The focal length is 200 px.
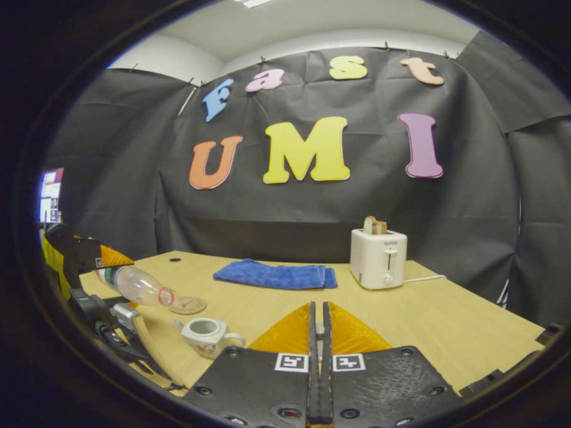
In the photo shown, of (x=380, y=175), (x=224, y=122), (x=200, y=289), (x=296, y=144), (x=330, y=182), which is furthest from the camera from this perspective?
(x=224, y=122)

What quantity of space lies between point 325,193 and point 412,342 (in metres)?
0.627

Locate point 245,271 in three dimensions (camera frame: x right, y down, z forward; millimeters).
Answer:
(-135, 208, 590)

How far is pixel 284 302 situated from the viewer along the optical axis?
409mm

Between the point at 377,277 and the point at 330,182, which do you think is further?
the point at 330,182

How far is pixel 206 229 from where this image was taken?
88.7 centimetres

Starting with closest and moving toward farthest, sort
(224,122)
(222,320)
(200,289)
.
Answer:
1. (222,320)
2. (200,289)
3. (224,122)

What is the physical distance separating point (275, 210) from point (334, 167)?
305mm

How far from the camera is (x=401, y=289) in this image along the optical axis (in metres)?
0.409

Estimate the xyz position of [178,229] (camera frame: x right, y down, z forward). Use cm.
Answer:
(-63.3, 9.7, 98.7)

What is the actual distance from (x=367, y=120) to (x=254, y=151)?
52.7 cm

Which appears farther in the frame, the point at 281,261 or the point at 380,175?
the point at 281,261

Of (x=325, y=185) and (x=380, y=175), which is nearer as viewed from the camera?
(x=380, y=175)

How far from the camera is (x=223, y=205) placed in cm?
86.1

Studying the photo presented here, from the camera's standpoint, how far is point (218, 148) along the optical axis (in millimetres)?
944

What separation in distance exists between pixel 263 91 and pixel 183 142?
60.3cm

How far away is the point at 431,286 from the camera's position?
1.254 ft

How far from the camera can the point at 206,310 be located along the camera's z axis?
1.147 feet

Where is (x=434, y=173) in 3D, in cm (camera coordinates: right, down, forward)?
(53.5, -17.8, 52.9)

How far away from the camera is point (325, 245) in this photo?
722 mm

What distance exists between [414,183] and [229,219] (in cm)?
78.6

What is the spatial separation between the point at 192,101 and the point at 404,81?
1.376 metres

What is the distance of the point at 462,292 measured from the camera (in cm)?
29.2
